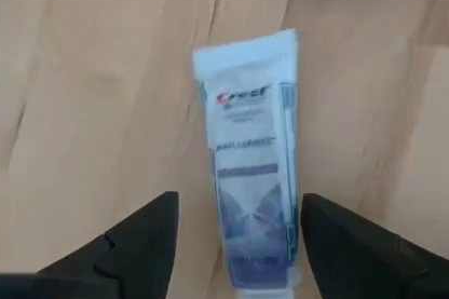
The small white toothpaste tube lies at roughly 103 millimeters from the camera.
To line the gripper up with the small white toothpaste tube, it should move 2 millimeters left and 40 millimeters up.
